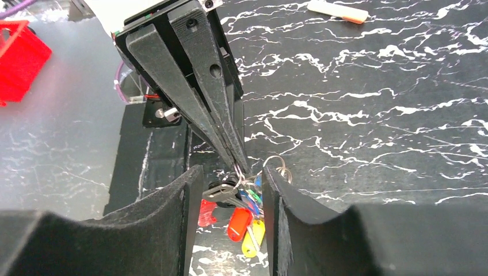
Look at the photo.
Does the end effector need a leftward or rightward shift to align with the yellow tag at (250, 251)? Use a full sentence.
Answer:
Relative to the end effector, the yellow tag at (250, 251) falls on the right.
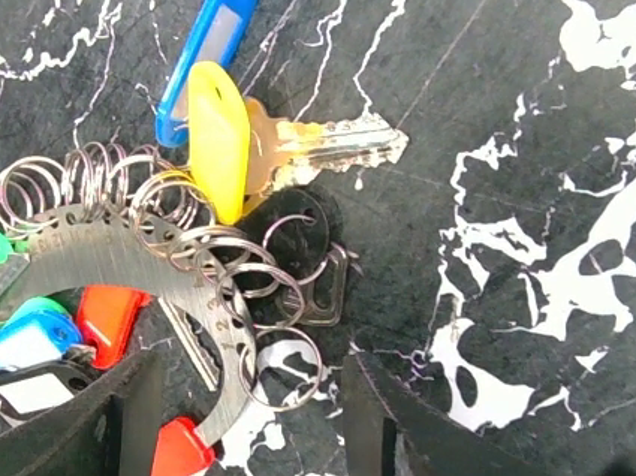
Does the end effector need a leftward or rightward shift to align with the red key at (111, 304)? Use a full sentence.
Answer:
Relative to the end effector, the red key at (111, 304) falls on the left.
